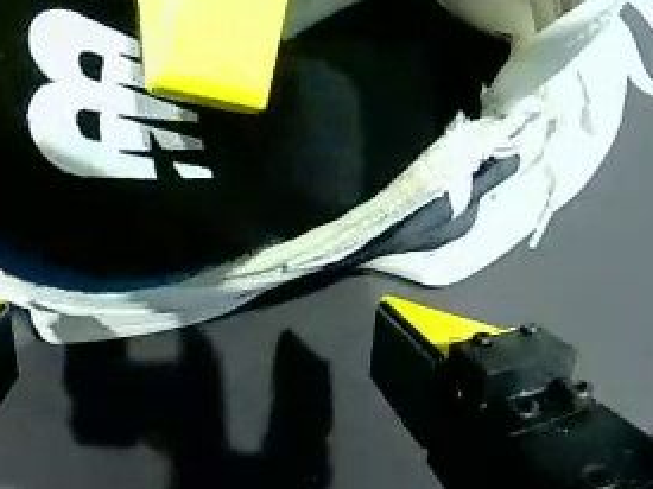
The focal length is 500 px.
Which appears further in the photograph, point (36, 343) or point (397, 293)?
point (397, 293)

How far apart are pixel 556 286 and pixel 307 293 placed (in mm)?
124

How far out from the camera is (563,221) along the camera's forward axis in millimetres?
237

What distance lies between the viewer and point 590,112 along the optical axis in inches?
7.09

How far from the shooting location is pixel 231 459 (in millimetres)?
179

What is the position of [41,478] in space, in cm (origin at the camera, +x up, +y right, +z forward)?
(-9.7, -9.9, 15.8)

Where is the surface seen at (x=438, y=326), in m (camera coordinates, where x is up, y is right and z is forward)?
(-0.018, 0.024, 0.104)

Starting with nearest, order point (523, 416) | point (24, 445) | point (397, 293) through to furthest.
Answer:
point (523, 416) → point (24, 445) → point (397, 293)

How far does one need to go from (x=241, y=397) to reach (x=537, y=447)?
0.453 ft

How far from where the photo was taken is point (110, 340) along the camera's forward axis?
17.6 cm

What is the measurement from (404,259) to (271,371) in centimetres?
6.4

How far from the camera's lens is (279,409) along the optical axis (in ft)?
0.615

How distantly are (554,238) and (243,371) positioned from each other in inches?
6.20

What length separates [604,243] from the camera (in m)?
0.242

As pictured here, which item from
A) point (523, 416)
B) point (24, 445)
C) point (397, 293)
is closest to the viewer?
point (523, 416)

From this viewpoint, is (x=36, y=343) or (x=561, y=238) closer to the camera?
(x=36, y=343)

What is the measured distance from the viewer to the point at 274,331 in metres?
0.193

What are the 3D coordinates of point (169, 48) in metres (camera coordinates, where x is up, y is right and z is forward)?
(0.023, -0.018, 0.055)

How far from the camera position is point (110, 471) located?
0.545 feet

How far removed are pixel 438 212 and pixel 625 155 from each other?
192 mm

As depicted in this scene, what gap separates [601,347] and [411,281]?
4.65 inches

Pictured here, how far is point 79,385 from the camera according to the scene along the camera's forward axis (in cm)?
16.9
